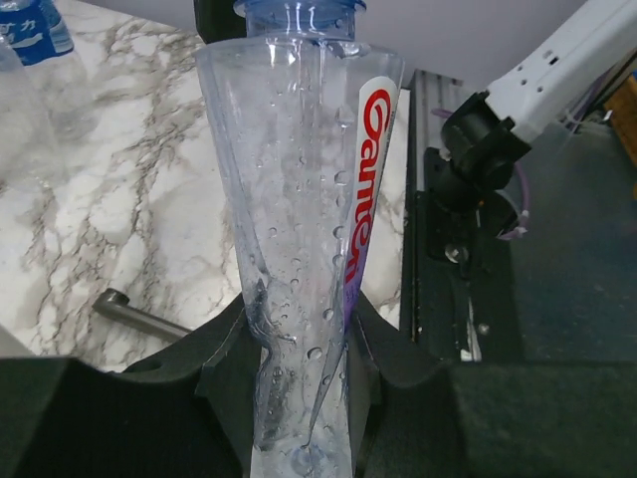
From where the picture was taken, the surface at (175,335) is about 34.7 centimeters away.
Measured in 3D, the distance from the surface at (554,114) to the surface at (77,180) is 52.4 centimeters.
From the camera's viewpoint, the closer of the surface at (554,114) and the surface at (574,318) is the surface at (554,114).
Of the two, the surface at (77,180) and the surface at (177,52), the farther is the surface at (177,52).
